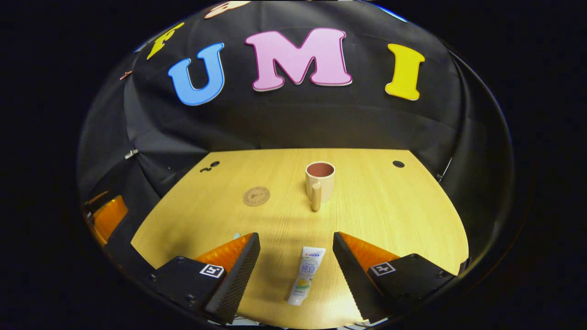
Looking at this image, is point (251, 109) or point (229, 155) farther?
point (229, 155)

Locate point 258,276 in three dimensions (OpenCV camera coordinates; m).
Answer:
(-0.073, 0.250, 0.221)

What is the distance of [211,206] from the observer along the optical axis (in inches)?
16.26

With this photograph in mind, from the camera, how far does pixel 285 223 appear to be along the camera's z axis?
34.3 cm

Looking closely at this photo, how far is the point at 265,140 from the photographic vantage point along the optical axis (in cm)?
65.4

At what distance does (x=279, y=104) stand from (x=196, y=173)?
521 millimetres

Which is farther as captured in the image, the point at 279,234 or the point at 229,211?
the point at 229,211

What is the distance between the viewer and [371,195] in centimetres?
38.0

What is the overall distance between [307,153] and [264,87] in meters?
0.360

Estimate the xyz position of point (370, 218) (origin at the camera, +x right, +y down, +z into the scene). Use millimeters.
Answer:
(190, 140, 313)

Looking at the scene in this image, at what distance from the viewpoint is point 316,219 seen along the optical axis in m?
0.344

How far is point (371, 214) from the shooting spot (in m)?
0.324

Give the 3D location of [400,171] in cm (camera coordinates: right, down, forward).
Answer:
(40.0, 0.8, 44.8)

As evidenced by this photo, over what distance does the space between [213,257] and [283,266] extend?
0.714ft

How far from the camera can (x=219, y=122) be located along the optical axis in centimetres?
58.0

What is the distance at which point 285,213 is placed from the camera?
1.222ft

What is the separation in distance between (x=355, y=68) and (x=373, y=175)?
1.436ft

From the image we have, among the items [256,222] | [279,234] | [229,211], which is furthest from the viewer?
[229,211]

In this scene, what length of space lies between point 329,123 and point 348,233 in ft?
1.491

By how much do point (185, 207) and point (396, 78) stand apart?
37.73 inches

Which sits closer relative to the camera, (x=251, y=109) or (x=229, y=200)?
(x=229, y=200)

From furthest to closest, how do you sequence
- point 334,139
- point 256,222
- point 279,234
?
1. point 334,139
2. point 256,222
3. point 279,234

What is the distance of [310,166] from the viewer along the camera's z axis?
39.0 centimetres
